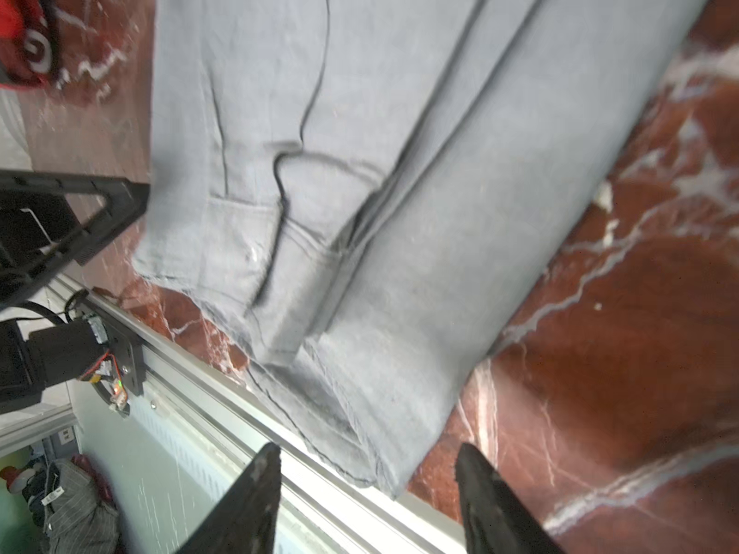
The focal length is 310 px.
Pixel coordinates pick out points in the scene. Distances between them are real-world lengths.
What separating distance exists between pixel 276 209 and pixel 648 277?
5.23 inches

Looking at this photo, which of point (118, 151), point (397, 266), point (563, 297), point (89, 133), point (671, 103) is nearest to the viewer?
point (671, 103)

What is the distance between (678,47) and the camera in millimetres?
83

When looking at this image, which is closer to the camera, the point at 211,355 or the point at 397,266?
the point at 397,266

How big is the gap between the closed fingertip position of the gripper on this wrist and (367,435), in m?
0.069

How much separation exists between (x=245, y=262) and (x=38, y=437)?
31.15 inches

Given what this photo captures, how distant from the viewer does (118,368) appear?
36.4 cm

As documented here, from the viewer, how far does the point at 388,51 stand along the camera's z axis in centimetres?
11.0

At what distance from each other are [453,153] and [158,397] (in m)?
0.370

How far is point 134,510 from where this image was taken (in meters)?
0.489

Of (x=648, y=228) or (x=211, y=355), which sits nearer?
(x=648, y=228)

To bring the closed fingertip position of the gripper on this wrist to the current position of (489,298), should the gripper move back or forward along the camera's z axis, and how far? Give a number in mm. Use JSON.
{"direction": "forward", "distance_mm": 26}

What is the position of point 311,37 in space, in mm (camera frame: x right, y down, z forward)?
(-23, -90, 126)

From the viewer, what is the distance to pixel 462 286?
125mm

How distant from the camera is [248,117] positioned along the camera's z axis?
151 millimetres

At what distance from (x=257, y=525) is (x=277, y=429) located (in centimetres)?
15.5

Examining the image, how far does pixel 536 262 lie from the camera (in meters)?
0.109

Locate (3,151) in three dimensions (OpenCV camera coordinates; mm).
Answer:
(-601, -194, 503)

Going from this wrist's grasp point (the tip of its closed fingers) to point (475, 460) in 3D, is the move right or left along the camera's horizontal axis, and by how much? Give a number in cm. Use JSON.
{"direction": "right", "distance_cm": 3.1}

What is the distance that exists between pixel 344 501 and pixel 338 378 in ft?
0.260

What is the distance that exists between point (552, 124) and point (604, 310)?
5.7 cm

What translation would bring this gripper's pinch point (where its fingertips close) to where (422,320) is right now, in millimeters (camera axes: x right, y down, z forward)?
(26, -33, 43)

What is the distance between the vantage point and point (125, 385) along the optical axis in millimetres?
365

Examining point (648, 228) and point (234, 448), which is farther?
point (234, 448)

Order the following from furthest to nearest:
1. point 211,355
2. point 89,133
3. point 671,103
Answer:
point 89,133 → point 211,355 → point 671,103

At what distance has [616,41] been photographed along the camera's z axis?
87mm

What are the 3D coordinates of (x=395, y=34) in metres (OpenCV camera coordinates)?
(0.009, -0.078, 0.108)
